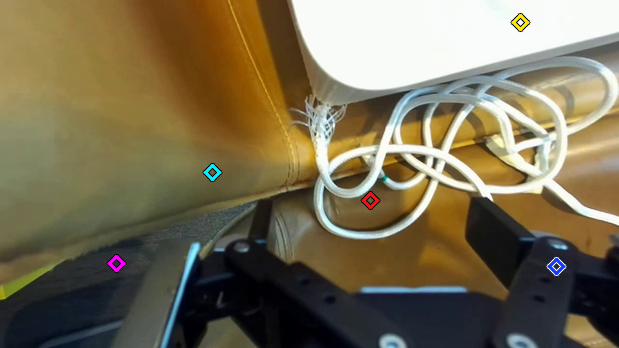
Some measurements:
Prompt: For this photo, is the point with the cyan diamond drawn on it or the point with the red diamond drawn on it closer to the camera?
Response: The point with the cyan diamond drawn on it.

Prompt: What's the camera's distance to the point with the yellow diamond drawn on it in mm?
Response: Approx. 281 mm.

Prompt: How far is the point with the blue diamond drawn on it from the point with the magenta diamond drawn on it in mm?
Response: Approx. 1110 mm.

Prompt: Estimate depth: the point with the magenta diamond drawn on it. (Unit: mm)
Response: Approx. 1001 mm.

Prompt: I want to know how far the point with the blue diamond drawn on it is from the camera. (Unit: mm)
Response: Approx. 104 mm.

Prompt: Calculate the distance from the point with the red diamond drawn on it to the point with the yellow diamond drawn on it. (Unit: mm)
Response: Approx. 185 mm.

